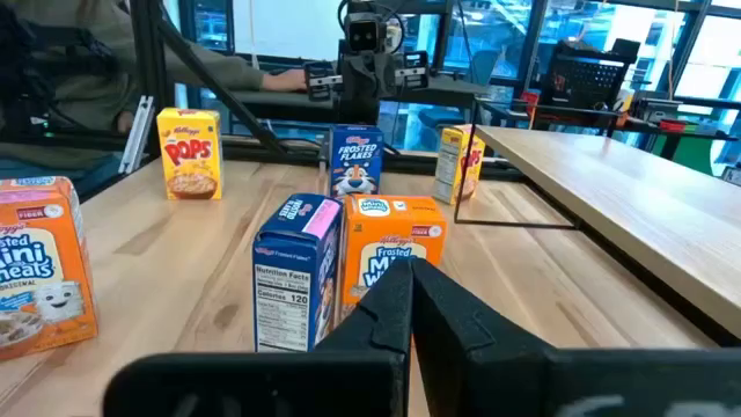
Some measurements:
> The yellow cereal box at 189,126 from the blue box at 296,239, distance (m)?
It's about 0.364 m.
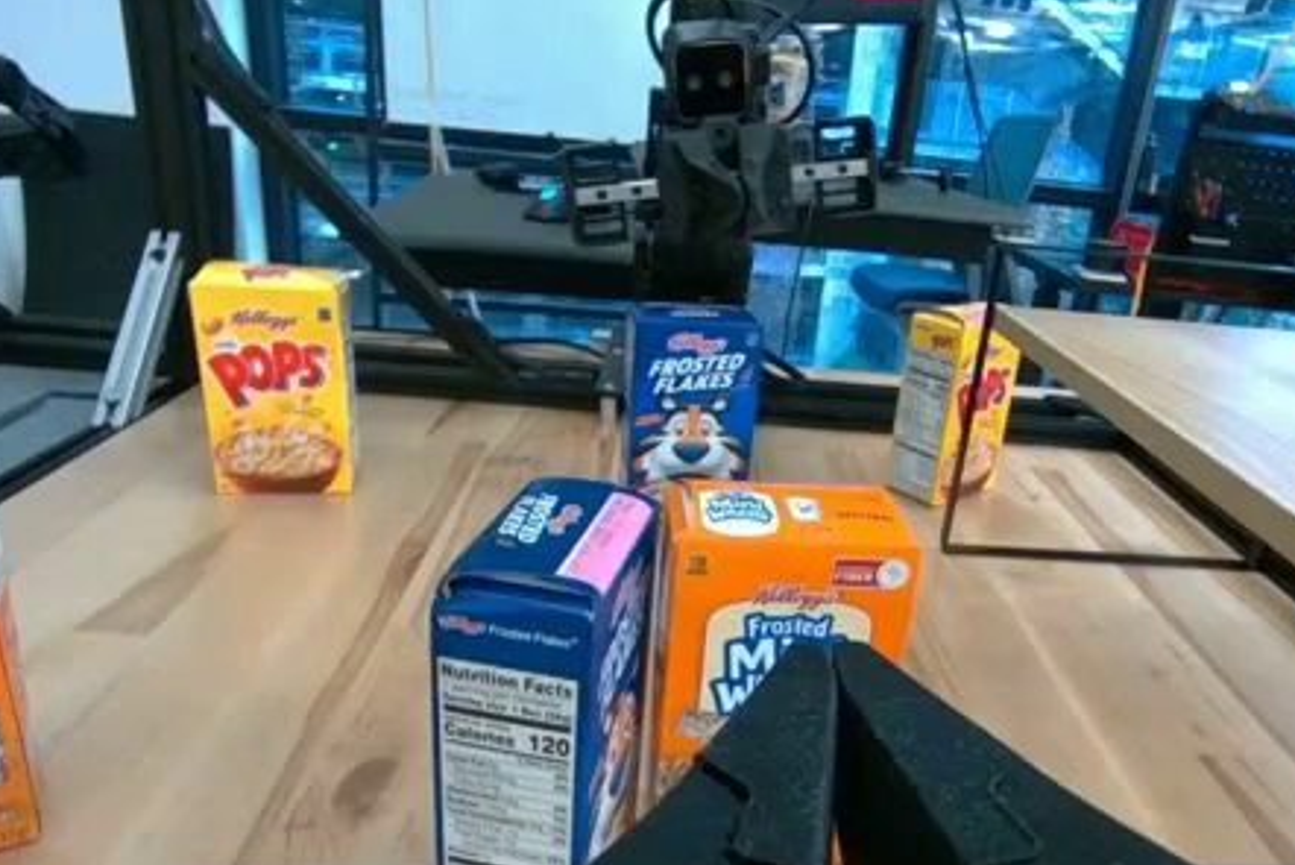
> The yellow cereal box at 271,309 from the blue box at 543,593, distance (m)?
It's about 0.364 m.
